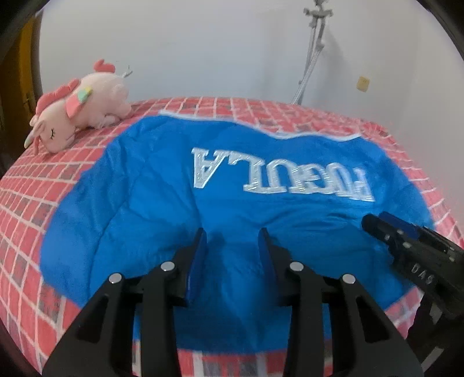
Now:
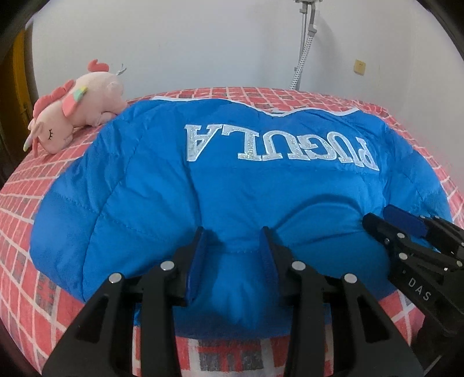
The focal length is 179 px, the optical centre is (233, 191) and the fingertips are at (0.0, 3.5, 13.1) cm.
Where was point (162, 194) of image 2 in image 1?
[165, 218]
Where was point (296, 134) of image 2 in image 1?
[298, 164]
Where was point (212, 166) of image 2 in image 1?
[219, 196]
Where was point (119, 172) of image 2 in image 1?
[123, 193]
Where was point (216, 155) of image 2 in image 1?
[223, 185]
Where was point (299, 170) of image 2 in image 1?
[299, 203]
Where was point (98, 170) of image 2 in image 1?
[102, 190]
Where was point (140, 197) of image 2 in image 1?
[144, 220]
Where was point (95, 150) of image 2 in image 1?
[101, 169]
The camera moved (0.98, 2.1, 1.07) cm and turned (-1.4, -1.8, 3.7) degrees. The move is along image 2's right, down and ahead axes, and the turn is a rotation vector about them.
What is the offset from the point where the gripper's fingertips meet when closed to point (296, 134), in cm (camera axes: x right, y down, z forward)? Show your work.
Same point in image 1: (298, 164)
Lens distortion: too large to triangulate
Estimated depth ≈ 17.1 cm
Right of the camera ≈ 6.6 cm
Down from the camera ≈ -5.9 cm
Offset = (right, down, depth) − fingertips = (6.6, -5.9, 17.1) − (0.0, 3.5, 13.1) = (6.6, -9.4, 4.0) cm
Between the fingers? no
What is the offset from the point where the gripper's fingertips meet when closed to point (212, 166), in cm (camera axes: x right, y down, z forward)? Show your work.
Same point in image 1: (219, 196)
Lens distortion: small
Corrected for the turn = (219, 196) rotated by (1.4, 1.8, -3.7) degrees = (225, 192)
Shift in y = 192 − 166 = 26 px
Pixels from centre = 192 − 191 = 1 px
Depth = (focal length × move down − pixels from centre × move ahead) / shift = (179 × 2.1 − 1 × 1.07) / 26 = (375.9 − 1.07) / 26 = 374.83 / 26 = 14.4 cm
Right of the camera = (x − centre x) × depth / focal length = (212 − 233) × 14.4 / 179 = -1.7 cm
Down from the camera = (y − centre y) × depth / focal length = (166 − 191) × 14.4 / 179 = -2.0 cm
Offset = (right, down, depth) − fingertips = (-1.7, -2.0, 14.4) − (0.0, 3.5, 13.1) = (-1.7, -5.5, 1.3) cm
Between the fingers? no
